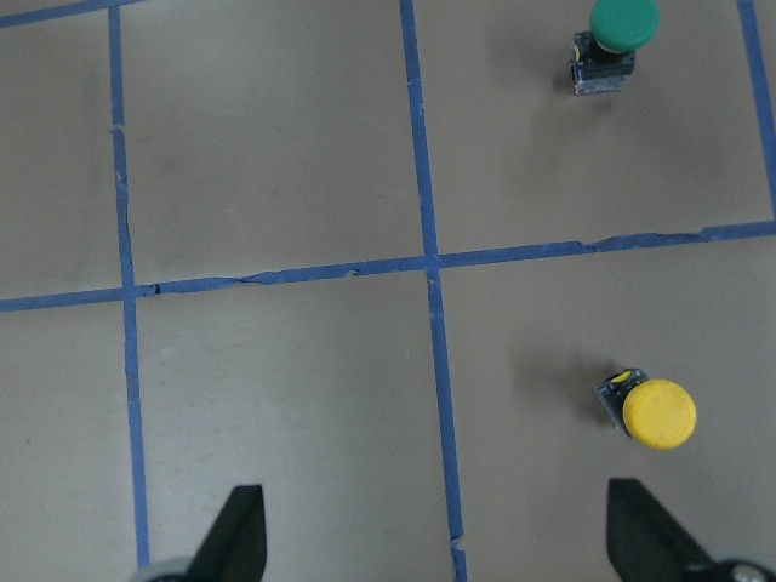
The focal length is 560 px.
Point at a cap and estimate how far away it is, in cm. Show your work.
Position in the image: (658, 409)
Opposite edges: (623, 414), (695, 414)
Size in the image = 695 - 623 = 72 px
Real size ~ 3.8 cm
Distance = focal length * real size / size in the image = 560 * 3.8 / 72 = 29.6 cm
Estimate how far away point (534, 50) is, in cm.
40.7
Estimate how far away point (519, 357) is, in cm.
39.8
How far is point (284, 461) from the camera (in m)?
0.417
